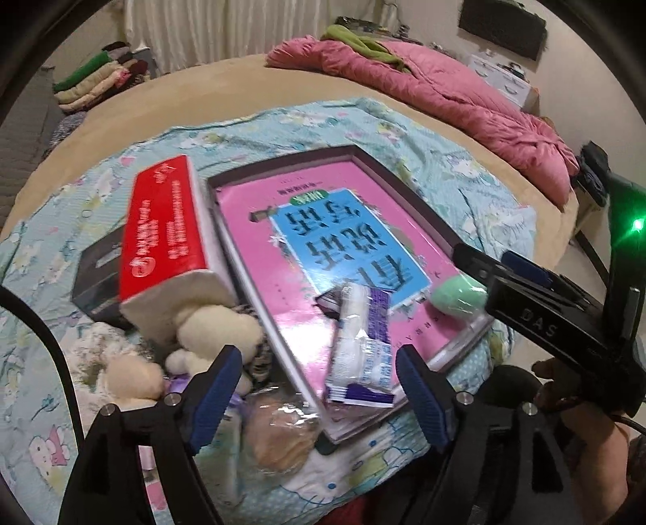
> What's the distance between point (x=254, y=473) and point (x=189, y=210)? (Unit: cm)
19.0
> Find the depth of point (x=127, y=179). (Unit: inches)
12.4
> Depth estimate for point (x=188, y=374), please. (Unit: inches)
5.7
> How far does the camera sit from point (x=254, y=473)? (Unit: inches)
4.6
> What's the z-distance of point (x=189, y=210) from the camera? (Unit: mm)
165
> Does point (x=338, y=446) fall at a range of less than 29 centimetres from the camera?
Yes.
